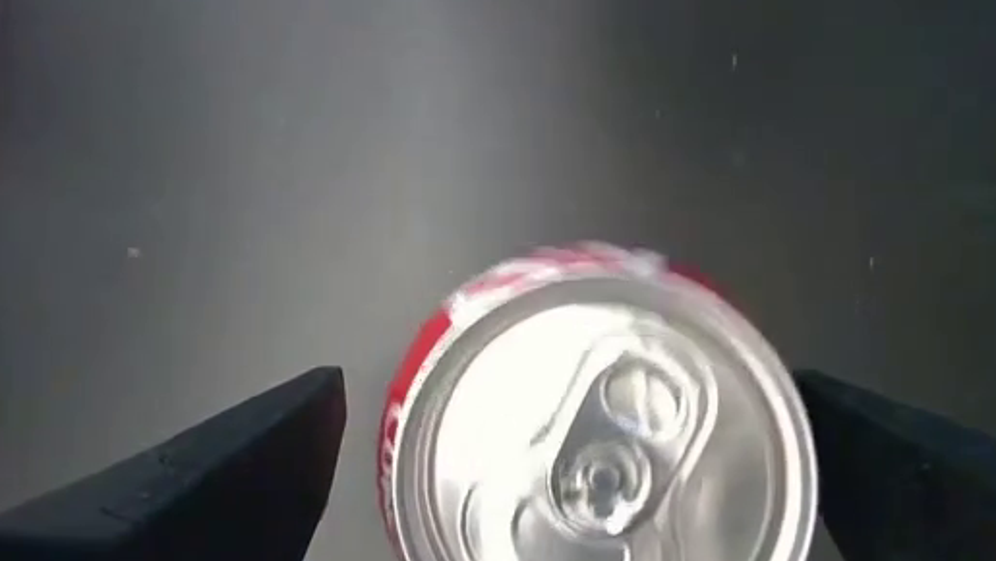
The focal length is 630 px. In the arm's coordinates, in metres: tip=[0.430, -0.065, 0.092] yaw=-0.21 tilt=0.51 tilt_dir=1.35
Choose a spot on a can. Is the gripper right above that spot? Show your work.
Can: pixel (598, 453)
Spot straight below the gripper: (577, 396)
Gap right in the image ≈ 0.000 m
Gap up in the image ≈ -0.006 m
Image right, in the arm's axes = (cos(yaw), sin(yaw)) = (cos(-0.21), sin(-0.21)) = (0.978, -0.208)
Image up, in the arm's axes = (-sin(yaw), cos(yaw)) = (0.208, 0.978)
Move = gap right × image right + gap up × image up = 0.000 × (0.978, -0.208) + (-0.006) × (0.208, 0.978) = (-0.001, -0.006) m
Target = tip + move = (0.430, -0.065) + (-0.001, -0.006) = (0.429, -0.071) m
Length of the move = √((-0.001)² + (-0.006)²) = 0.006 m
Lined up (within 0.02 m)? 0.006 < 0.02, so yes
